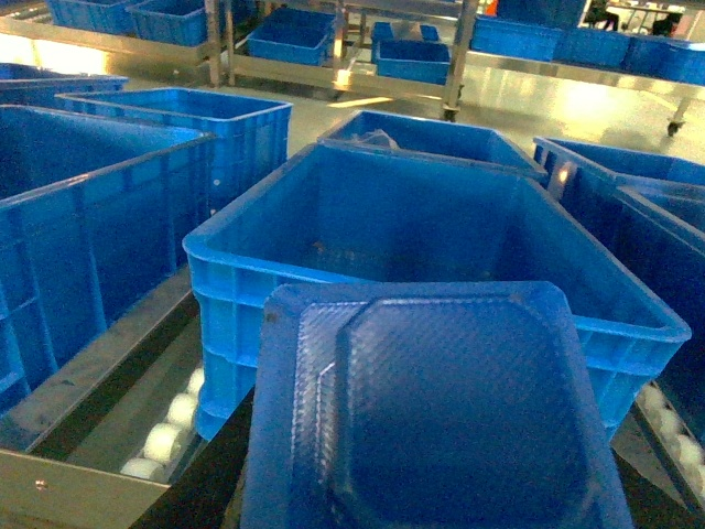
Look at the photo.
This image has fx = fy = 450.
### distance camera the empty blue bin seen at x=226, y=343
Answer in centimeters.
29.8 cm

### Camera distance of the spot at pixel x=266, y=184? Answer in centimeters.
42.9 cm

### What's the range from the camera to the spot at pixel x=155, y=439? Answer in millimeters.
339 mm

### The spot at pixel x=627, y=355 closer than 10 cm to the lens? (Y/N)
N

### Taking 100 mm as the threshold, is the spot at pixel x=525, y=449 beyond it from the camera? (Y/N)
N

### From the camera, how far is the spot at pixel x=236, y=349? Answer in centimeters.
29.3 cm

